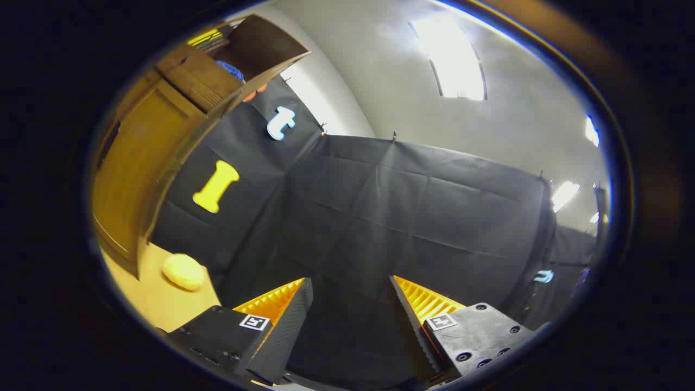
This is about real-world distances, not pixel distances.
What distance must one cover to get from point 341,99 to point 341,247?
181.2cm

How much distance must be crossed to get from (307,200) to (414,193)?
0.513 metres

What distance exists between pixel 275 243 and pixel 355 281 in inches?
18.08

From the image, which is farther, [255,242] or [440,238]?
[255,242]

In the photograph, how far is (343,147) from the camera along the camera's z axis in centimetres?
94.8

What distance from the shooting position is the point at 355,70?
1.485 m

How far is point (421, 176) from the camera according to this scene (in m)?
0.700

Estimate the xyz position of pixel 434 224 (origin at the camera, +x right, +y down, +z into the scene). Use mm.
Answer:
(320, 102, 584)

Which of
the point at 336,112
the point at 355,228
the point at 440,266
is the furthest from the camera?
the point at 336,112

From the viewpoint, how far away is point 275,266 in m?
0.725

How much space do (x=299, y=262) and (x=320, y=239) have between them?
153mm

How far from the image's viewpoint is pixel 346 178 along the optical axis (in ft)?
2.753

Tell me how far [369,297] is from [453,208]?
1.611ft

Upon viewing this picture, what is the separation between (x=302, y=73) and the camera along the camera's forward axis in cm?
125.7

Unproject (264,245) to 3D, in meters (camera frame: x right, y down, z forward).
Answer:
(-0.442, 0.269, 0.806)

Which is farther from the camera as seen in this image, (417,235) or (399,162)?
(399,162)

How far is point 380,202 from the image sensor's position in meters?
0.711

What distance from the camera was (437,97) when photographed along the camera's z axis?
1.259 meters

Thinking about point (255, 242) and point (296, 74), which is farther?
point (296, 74)

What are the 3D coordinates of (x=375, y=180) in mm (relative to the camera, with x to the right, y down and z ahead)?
(122, -99, 775)

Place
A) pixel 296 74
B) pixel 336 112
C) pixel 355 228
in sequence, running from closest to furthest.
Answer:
pixel 355 228 → pixel 296 74 → pixel 336 112

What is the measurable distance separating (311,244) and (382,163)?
54.0 cm

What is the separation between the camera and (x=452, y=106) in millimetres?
1241
